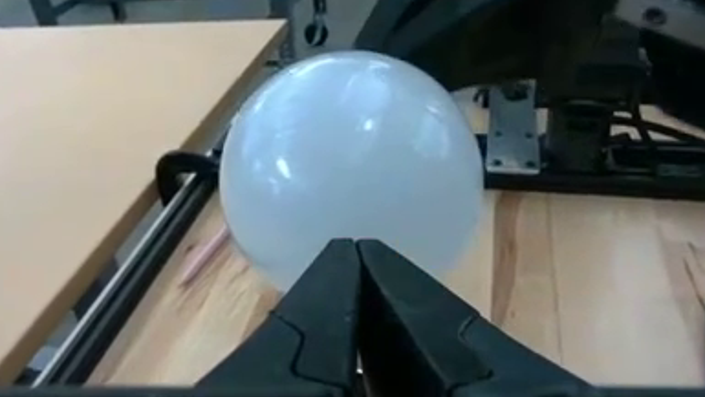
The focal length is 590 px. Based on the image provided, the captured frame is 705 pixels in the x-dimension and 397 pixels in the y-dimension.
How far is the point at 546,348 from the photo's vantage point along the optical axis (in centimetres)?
42.1

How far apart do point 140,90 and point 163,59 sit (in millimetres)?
113

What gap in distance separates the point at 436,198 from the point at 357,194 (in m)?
0.02

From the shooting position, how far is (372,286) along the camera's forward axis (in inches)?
3.43

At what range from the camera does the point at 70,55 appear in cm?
99.9

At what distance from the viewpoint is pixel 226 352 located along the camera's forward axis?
437 millimetres

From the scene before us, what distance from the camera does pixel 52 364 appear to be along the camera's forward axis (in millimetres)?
430

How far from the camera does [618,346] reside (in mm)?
419

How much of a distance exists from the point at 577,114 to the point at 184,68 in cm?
59.6

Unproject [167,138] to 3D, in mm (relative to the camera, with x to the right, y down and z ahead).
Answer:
(-230, -75, 716)

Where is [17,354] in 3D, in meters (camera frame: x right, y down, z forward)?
(-0.265, 0.123, 0.453)

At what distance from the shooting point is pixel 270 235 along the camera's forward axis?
120mm

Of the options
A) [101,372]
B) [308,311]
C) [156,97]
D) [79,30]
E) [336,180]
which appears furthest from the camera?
[79,30]

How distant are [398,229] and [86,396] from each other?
8.9 centimetres

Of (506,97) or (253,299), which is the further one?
(506,97)

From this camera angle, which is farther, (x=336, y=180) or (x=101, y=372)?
(x=101, y=372)

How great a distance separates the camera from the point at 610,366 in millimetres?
406

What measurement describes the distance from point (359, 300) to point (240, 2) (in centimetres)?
247.6

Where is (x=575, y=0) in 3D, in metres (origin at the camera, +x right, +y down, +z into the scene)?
(0.070, -0.063, 0.191)

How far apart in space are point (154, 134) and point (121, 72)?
0.843 feet

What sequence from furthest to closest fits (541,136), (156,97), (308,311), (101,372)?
(156,97)
(541,136)
(101,372)
(308,311)

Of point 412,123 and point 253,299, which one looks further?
point 253,299

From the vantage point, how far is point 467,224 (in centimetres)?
13.0
